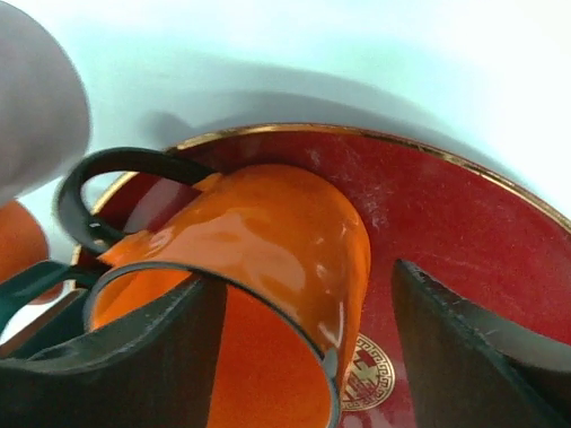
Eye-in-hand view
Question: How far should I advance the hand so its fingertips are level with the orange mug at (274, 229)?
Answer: 0.007 m

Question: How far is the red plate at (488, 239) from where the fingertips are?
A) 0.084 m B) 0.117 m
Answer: A)

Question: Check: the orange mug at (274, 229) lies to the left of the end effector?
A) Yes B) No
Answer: A)

